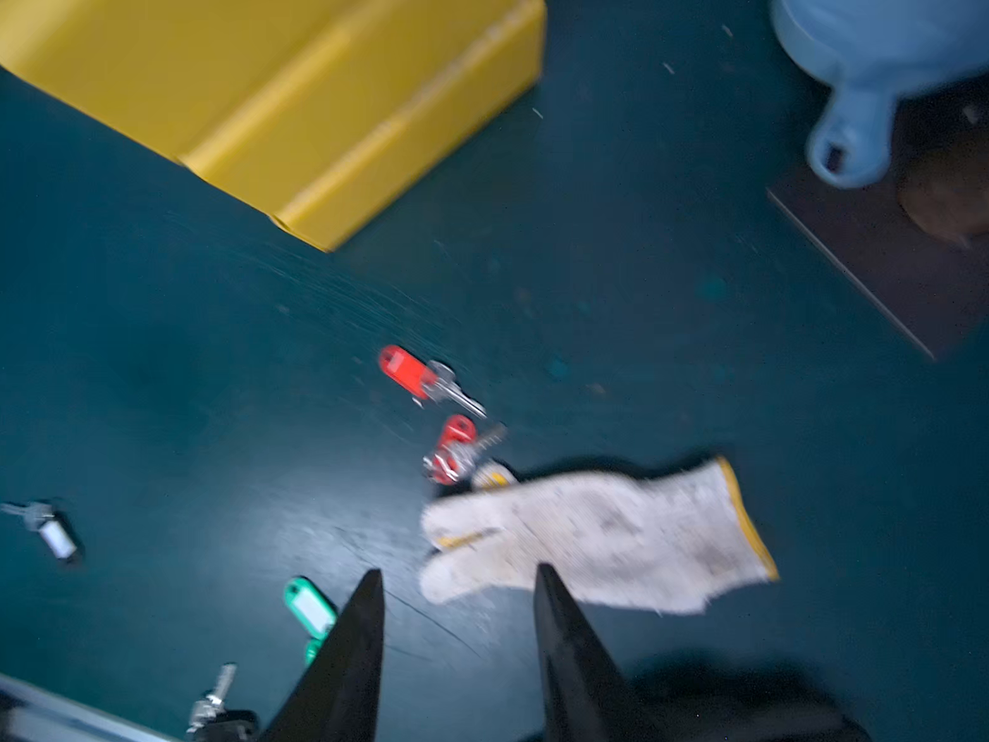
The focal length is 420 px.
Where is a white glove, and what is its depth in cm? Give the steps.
Location: (598, 531)
Endpoints: (428, 542), (758, 533)
Apparent size = √((758 − 428)² + (542 − 533)²) = 330 px
Actual size ≈ 22.0 cm
Distance = focal length × actual size / apparent size = 420 × 22.0 / 330 = 28.0 cm
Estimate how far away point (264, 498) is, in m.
0.343
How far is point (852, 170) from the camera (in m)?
0.255
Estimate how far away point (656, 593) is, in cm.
27.9
